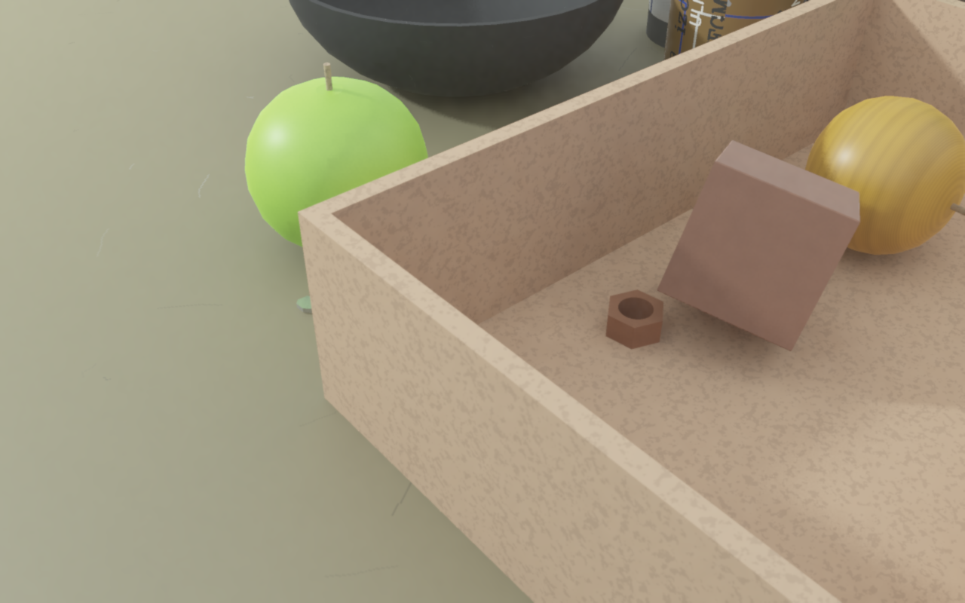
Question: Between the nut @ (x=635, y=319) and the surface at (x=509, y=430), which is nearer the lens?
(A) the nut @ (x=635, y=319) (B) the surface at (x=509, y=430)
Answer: B

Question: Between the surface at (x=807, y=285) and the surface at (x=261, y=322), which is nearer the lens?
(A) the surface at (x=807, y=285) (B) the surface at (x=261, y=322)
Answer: A

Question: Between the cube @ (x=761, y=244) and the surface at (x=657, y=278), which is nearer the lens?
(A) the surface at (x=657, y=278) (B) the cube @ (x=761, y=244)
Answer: B

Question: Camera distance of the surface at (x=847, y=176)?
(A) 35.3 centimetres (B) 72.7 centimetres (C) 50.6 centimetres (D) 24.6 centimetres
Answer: A

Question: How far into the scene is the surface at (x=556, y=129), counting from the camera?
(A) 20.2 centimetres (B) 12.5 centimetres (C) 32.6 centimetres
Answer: C

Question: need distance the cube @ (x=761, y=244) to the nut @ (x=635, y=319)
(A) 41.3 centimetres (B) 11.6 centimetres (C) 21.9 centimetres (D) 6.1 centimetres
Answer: D

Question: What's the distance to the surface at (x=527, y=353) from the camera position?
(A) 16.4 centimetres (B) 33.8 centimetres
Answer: B

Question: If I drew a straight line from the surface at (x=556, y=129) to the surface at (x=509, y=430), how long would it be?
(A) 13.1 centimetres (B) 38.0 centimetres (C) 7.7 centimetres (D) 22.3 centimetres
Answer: A

